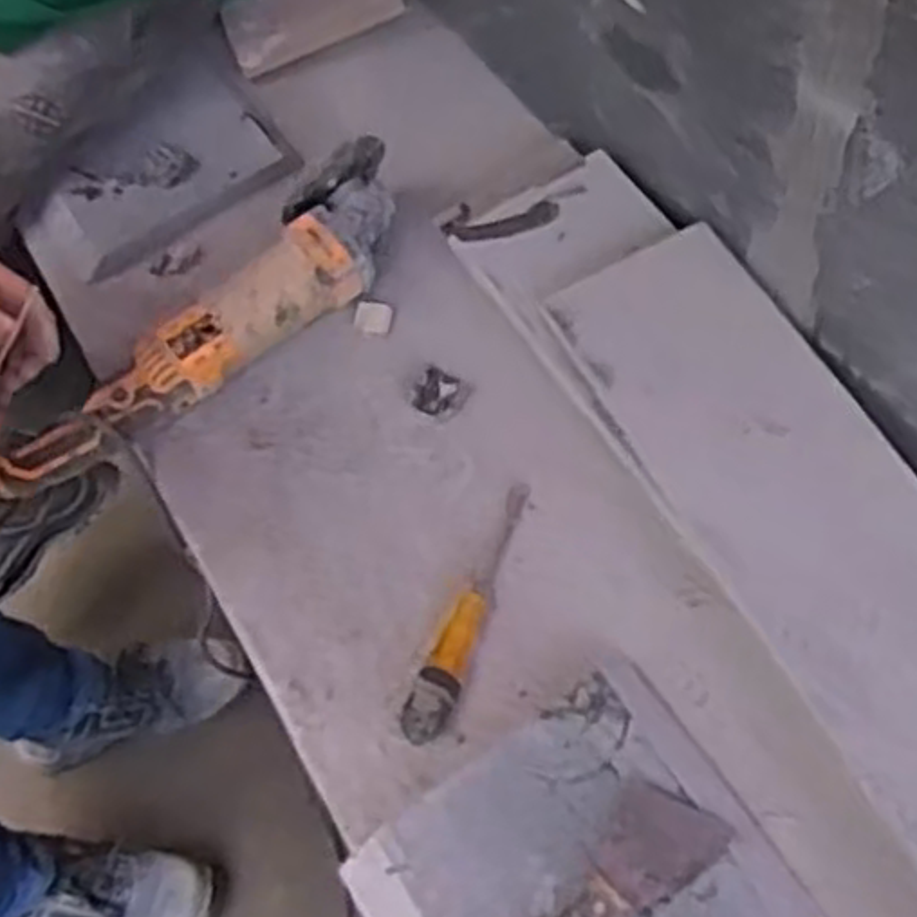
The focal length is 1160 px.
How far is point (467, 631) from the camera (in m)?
0.78
